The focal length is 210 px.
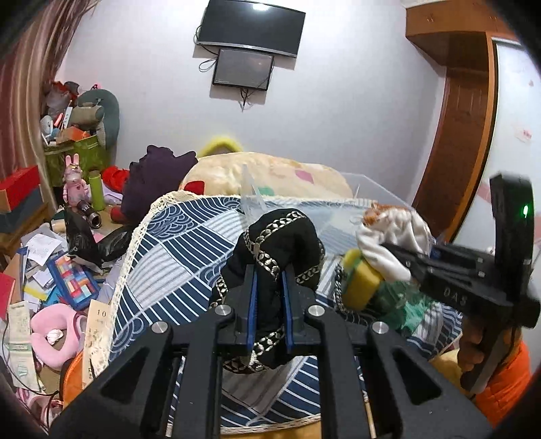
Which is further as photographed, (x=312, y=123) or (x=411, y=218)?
(x=312, y=123)

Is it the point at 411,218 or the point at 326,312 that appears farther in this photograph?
the point at 411,218

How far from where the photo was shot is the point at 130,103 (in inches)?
44.63

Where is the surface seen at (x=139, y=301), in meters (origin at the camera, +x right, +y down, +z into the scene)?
(-0.135, 0.085, 0.170)

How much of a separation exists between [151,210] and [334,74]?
1668 millimetres

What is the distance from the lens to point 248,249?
116 millimetres

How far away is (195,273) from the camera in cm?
21.8

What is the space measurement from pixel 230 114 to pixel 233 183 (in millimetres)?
960

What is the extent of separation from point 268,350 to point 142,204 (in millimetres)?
665

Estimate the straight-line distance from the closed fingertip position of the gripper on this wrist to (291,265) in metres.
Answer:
0.022

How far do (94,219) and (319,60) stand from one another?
1742mm

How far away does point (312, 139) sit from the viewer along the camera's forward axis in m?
1.592

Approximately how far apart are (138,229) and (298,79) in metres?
1.544

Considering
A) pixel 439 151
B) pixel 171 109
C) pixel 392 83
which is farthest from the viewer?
pixel 439 151

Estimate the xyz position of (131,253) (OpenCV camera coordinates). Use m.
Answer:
(-0.199, 0.050, 0.244)

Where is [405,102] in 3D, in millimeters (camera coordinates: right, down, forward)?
(1329, -1144, 1495)

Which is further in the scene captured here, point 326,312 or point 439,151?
point 439,151

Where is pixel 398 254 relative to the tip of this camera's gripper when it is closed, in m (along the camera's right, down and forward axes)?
(0.113, -0.003, 0.027)

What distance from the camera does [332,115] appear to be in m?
1.505

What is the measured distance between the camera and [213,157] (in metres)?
0.840

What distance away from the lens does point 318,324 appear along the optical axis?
0.071 metres

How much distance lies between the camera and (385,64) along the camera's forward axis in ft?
4.195

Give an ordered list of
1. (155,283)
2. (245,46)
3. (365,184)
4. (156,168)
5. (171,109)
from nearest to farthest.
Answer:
(155,283) → (365,184) → (156,168) → (245,46) → (171,109)

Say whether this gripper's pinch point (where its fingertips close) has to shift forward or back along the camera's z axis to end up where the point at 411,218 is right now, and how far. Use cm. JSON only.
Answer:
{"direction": "forward", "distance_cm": 3.4}

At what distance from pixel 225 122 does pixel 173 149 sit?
452mm

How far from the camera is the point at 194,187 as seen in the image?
64.8 centimetres

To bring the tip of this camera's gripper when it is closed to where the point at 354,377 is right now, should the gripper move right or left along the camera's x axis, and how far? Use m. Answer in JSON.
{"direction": "right", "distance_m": 0.024}
